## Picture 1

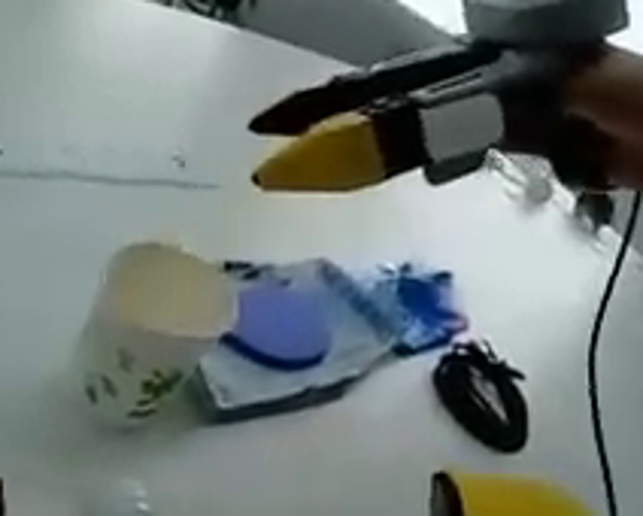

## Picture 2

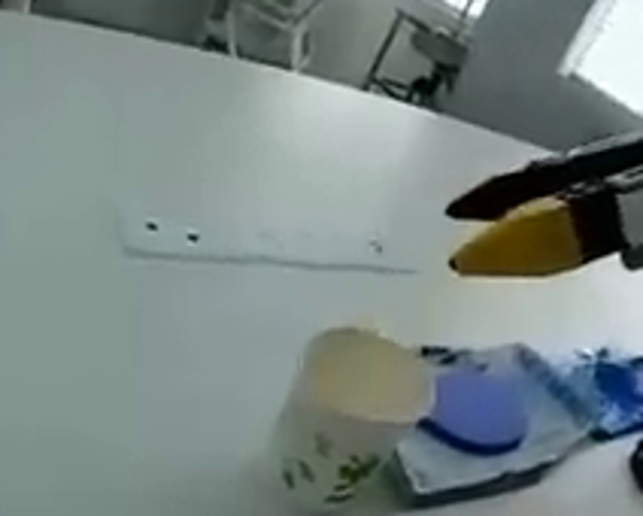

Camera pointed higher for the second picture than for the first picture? Yes.
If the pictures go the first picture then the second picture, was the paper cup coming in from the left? Yes.
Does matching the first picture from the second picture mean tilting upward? No.
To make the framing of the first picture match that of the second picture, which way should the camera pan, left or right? Left.
